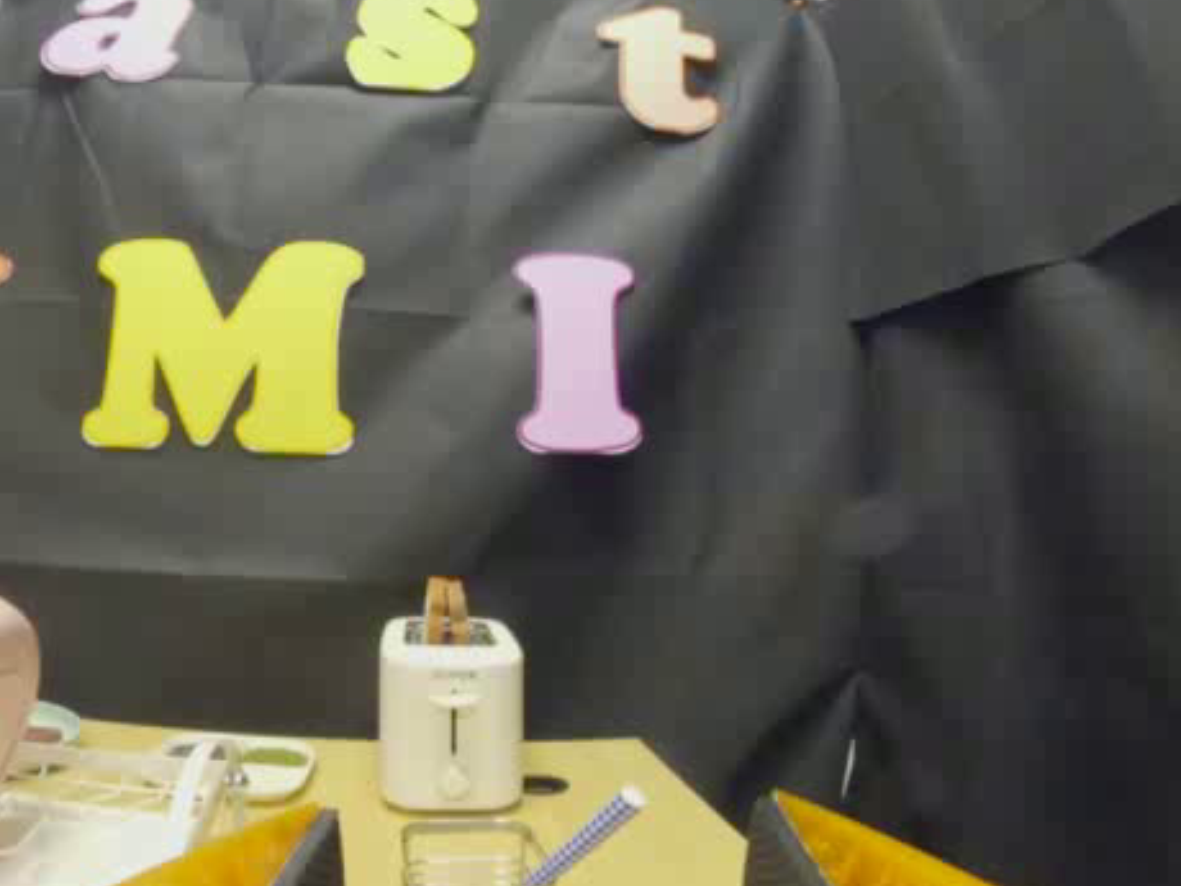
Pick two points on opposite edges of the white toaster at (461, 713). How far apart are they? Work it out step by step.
Physical size: about 11.5 cm
Opposite edges: (381, 713), (519, 713)
Apparent size = 519 - 381 = 138 px
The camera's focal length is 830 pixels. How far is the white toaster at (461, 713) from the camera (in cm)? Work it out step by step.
Depth = focal length * physical size / apparent size = 830 * 11.5 / 138 = 69.2 cm
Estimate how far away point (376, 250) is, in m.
1.049
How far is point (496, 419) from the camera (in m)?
1.061
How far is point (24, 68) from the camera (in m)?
0.913
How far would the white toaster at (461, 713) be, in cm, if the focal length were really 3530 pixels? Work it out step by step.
Depth = focal length * physical size / apparent size = 3530 * 11.5 / 138 = 294.2 cm
